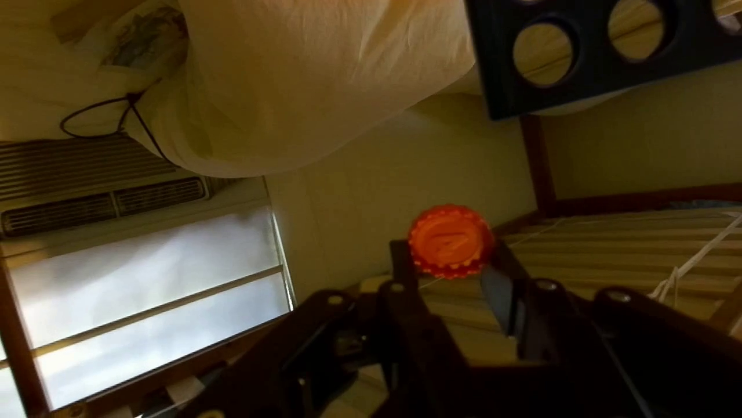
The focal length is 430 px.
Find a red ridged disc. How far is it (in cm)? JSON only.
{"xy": [449, 240], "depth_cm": 14.5}
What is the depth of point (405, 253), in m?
0.150
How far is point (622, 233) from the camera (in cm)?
142.7
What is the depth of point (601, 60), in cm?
16.1
